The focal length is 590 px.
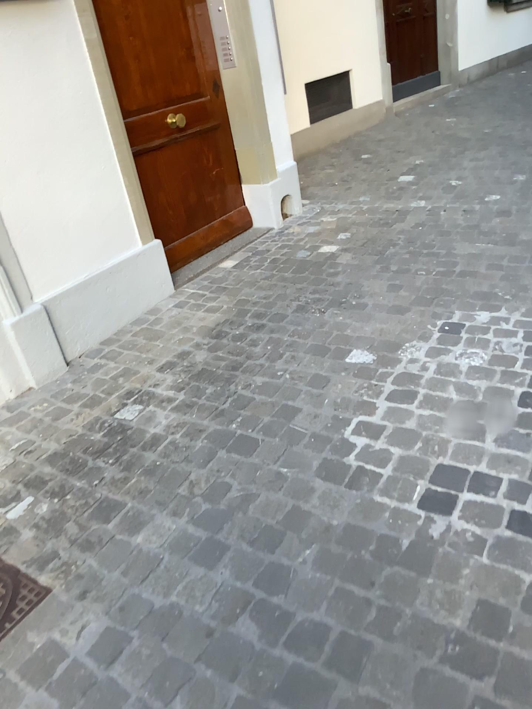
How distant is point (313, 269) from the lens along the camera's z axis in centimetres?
325

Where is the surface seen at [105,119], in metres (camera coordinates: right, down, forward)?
(-0.75, -1.07, 2.76)

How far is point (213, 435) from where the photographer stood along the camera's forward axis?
209 centimetres

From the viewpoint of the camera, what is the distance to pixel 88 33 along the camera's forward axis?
2605mm

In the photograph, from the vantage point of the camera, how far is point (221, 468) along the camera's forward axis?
1920 mm

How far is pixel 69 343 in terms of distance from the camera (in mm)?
2740

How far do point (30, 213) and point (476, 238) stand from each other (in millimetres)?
2296

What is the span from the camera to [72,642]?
1.44 m

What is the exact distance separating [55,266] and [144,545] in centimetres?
145

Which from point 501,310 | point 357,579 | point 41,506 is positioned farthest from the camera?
point 501,310

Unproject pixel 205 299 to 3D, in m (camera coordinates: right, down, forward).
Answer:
(-0.32, -0.25, 3.13)

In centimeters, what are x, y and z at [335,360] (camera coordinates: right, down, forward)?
(29, 5, 238)

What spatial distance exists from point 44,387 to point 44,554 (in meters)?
1.03

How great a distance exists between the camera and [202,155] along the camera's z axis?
362 cm

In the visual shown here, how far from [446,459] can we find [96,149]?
81.6 inches

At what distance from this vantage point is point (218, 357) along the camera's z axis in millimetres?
2564

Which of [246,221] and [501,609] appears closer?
[501,609]

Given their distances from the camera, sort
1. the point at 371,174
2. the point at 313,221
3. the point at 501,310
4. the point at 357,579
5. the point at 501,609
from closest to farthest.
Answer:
the point at 501,609, the point at 357,579, the point at 501,310, the point at 313,221, the point at 371,174

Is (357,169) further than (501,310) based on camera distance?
Yes

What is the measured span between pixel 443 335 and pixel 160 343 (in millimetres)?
1277

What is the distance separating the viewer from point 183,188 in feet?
11.5

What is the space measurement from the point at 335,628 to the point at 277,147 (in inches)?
128
